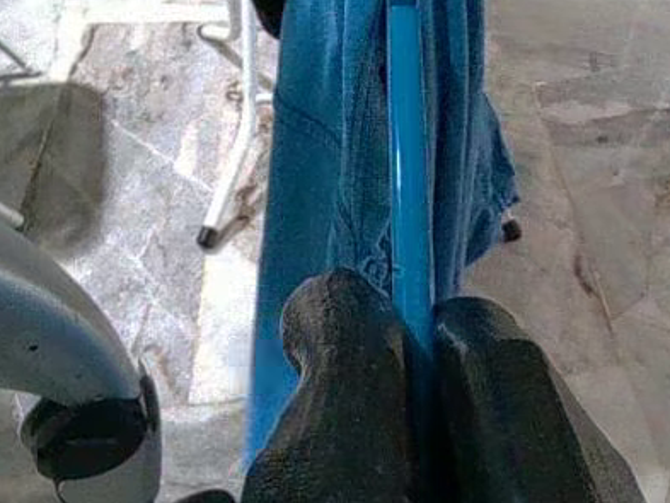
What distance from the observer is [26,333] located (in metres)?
0.393

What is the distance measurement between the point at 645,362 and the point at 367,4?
3.116 ft

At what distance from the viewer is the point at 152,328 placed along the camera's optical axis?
967 mm

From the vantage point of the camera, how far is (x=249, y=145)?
1102 mm

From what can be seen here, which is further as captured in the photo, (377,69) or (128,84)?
(128,84)

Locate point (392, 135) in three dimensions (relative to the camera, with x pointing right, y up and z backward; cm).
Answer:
(1.0, 1.9, -11.7)

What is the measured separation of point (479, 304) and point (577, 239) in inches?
42.47

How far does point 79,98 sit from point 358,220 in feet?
4.228

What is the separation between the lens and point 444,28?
0.448ft

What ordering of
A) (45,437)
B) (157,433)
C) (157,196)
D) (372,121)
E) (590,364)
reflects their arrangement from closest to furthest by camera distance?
1. (372,121)
2. (45,437)
3. (157,433)
4. (590,364)
5. (157,196)

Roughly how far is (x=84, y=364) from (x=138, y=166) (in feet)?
2.588

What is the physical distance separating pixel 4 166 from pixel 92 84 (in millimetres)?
249

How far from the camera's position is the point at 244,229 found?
1096mm

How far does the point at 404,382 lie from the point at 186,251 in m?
1.016

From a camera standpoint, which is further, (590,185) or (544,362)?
(590,185)

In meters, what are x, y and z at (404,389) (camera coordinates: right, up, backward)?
(0.007, -0.015, -0.072)

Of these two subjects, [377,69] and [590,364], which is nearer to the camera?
[377,69]

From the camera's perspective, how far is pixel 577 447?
6.3cm

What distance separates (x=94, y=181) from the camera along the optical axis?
1.159 metres

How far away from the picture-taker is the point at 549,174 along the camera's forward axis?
120.1cm

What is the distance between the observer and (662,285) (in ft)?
3.438

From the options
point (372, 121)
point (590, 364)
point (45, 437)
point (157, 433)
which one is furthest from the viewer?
point (590, 364)

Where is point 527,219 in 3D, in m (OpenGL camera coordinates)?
(0.317, 0.052, -1.129)
